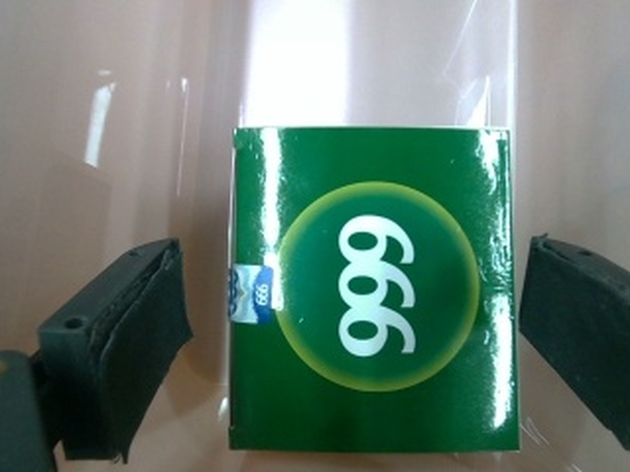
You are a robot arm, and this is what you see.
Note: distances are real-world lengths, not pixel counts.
Between the spot at pixel (205, 126) and the spot at pixel (377, 219), the distance is 4.7 in.
From the spot at pixel (286, 195) to the spot at pixel (237, 95) it is 4.2 in.
From the lens, the spot at pixel (188, 231) is about 7.9 in away.
Of the spot at pixel (205, 126) and the spot at pixel (377, 219), the one sitting further away is the spot at pixel (205, 126).
